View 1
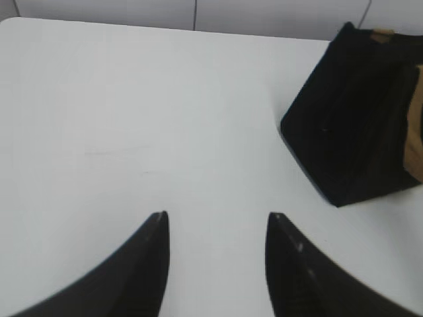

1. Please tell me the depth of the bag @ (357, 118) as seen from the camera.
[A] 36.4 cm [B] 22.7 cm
A
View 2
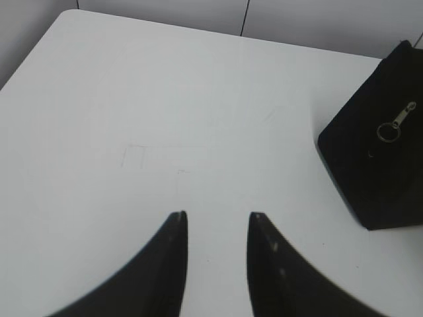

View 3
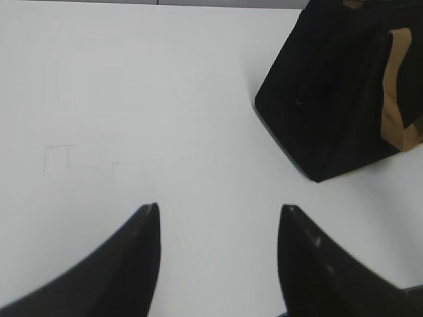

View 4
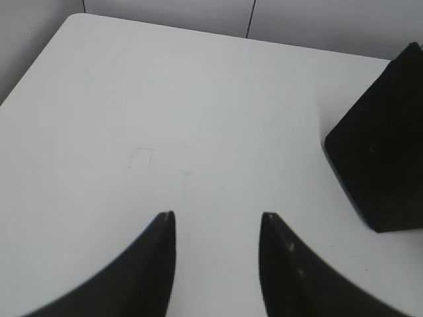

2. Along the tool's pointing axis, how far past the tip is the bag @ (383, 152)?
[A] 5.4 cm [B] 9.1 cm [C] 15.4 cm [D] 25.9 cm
D
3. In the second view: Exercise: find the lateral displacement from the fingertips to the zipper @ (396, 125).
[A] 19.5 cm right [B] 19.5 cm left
A
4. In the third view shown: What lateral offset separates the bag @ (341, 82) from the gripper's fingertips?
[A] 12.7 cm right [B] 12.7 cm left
A
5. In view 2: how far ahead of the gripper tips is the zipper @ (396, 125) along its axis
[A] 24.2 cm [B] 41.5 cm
A
